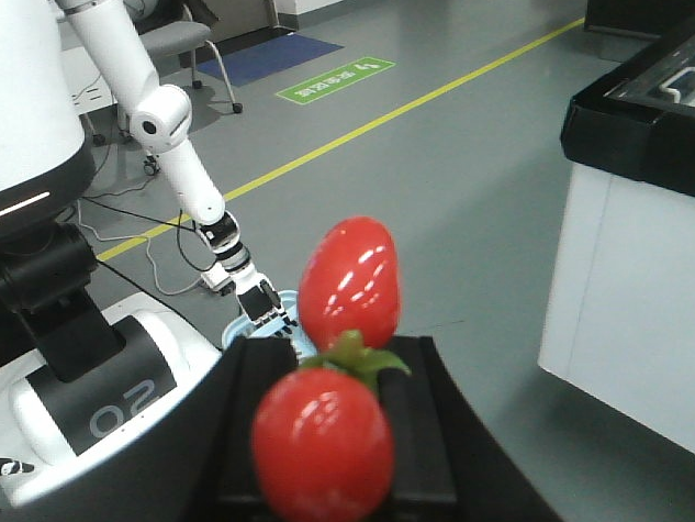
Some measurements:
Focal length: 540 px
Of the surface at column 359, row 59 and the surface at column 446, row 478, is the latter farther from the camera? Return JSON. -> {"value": false}
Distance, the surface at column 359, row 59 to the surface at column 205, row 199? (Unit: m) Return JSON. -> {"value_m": 2.808}
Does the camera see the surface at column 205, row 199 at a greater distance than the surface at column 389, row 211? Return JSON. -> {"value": false}
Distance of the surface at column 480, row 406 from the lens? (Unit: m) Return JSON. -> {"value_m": 1.397}
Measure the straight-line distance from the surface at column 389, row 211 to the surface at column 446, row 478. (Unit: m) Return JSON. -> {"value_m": 2.022}
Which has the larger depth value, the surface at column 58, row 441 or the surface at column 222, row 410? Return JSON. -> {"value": "surface at column 58, row 441"}
